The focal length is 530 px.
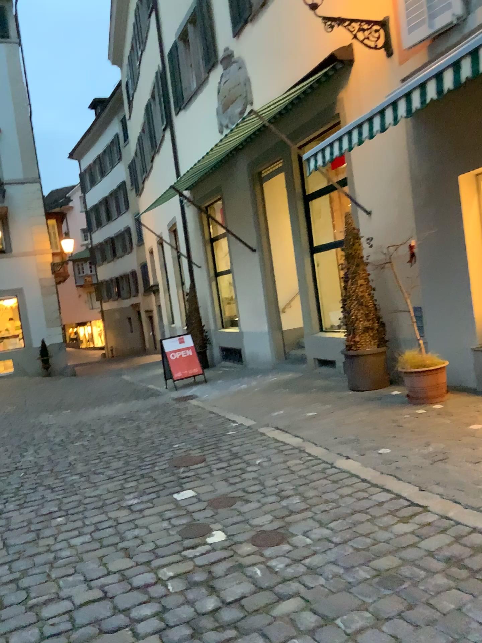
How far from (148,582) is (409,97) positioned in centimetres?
355

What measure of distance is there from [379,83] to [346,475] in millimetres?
3107

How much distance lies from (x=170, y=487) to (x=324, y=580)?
179cm

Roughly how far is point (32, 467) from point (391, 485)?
3.22 metres

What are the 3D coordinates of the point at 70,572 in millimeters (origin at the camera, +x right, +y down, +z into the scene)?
(-892, 1358, 2805)

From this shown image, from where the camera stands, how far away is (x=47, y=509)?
3.76 meters

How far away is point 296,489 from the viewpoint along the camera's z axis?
3.67 meters

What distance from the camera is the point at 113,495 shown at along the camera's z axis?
156 inches

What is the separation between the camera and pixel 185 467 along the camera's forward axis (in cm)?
446

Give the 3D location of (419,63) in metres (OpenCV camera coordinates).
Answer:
(1.29, -1.81, 3.83)

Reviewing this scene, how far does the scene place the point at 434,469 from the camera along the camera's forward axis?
3.56 meters

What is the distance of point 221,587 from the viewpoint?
249 centimetres

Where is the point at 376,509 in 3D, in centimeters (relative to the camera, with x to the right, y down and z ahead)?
(81, 115, 314)

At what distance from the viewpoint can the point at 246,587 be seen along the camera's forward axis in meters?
2.47

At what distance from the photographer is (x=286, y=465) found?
4227mm

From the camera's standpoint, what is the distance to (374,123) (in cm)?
431
